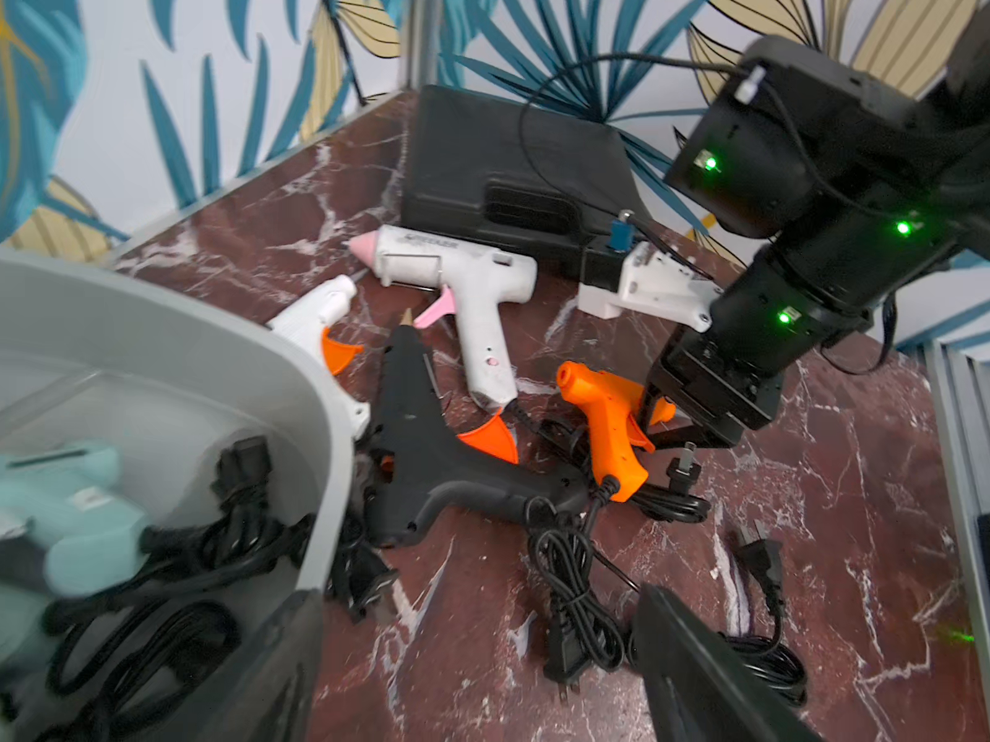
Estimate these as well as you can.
From where this photo was taken, how far away is the black glue gun at (420, 448)? Roughly is fine.
=> Depth: 26 cm.
you're the gripper. is the black case at (495, 161) less than 90 cm from your fingertips?
=> yes
Horizontal alignment with the black glue gun at (420, 448) requires moving which way, left or right?
=> Left, I think.
